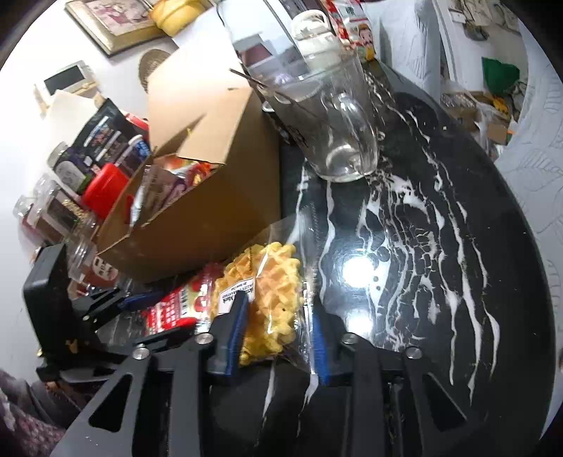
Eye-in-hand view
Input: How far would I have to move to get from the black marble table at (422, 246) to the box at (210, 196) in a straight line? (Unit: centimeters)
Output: 15.4 centimeters
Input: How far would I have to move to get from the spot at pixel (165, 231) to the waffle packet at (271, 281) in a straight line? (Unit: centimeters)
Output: 10.2 centimeters
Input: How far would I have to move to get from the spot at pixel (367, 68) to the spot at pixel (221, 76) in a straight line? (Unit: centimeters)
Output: 34.8 centimeters
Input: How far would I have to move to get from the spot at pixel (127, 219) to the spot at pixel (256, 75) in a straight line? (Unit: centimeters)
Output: 26.2 centimeters
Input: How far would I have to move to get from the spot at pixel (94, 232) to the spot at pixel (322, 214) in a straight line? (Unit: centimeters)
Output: 40.9 centimeters
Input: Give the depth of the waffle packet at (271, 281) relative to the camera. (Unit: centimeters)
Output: 13.6 centimeters
